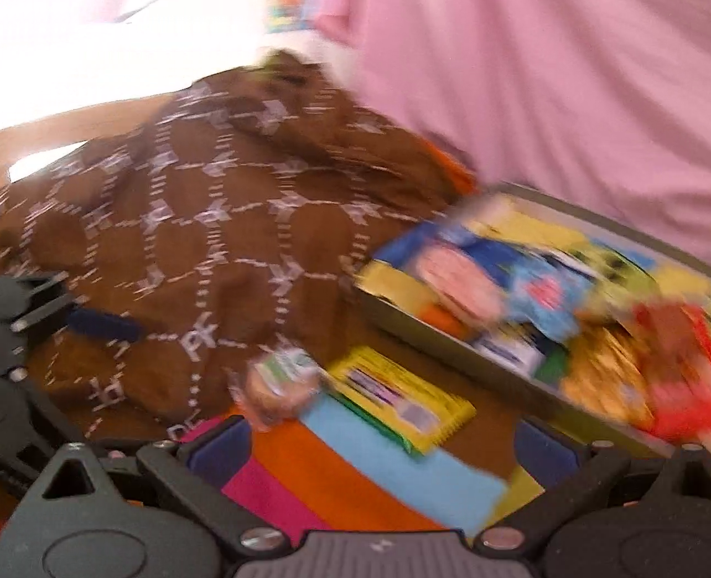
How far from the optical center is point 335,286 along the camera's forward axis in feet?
1.148

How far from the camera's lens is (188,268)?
0.336 m

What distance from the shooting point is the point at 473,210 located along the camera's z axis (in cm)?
41.3

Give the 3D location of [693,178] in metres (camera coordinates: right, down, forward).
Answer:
(0.330, -0.119, 0.294)

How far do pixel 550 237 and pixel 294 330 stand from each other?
0.280m

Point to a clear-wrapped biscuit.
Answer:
[280, 384]

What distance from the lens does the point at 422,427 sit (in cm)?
24.4

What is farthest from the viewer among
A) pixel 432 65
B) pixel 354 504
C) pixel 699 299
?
pixel 432 65

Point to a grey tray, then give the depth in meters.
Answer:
(435,331), 0.270 meters

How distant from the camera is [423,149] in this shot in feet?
1.376

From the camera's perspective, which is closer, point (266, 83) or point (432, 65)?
point (266, 83)

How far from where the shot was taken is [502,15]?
1.269ft

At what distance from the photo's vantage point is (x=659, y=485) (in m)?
0.056

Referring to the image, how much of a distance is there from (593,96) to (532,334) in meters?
0.281

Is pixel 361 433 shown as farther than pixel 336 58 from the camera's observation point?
No

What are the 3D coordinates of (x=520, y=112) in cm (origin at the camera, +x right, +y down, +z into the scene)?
(18.5, -20.5, 41.3)

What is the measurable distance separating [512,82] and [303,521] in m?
0.475

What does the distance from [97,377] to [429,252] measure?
27.0 cm

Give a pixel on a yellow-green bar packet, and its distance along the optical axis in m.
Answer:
(400, 397), 0.267 m

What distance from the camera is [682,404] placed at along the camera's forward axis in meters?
0.189
